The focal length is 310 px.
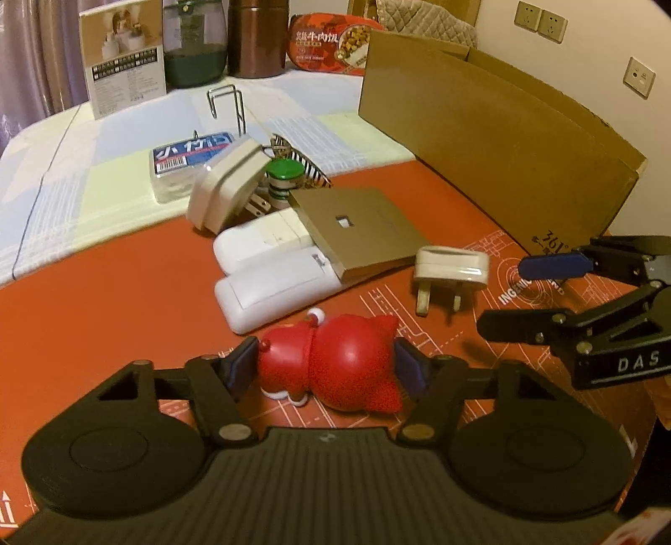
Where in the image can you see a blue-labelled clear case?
(189,159)

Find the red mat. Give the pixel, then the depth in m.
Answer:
(105,294), 0.178 m

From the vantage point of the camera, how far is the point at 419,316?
0.645 ft

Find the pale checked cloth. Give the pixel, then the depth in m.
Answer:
(84, 176), 0.257 m

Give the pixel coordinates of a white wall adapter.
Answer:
(227, 189)

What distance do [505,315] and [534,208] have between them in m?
0.15

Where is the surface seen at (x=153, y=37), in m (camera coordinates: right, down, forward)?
(-0.264, -0.348, 0.322)

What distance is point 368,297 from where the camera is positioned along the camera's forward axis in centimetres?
20.3

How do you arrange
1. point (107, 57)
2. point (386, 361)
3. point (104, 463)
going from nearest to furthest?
point (104, 463) → point (386, 361) → point (107, 57)

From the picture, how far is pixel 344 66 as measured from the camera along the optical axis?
52.7 cm

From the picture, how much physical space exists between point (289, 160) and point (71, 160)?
0.29m

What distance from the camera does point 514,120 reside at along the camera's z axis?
0.21 m

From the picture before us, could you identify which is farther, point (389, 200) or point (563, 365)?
point (389, 200)

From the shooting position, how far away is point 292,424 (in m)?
0.14

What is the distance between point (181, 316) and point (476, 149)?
285 millimetres

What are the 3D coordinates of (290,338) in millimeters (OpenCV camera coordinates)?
(-17, 32, 136)

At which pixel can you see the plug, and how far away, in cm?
(453, 268), 17.4 cm

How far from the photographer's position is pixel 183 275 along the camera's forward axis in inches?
7.80

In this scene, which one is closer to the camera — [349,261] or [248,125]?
[349,261]

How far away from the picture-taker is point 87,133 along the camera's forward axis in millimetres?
321

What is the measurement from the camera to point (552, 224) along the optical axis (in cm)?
21.7

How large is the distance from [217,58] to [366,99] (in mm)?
281

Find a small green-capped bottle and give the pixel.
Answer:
[285, 180]
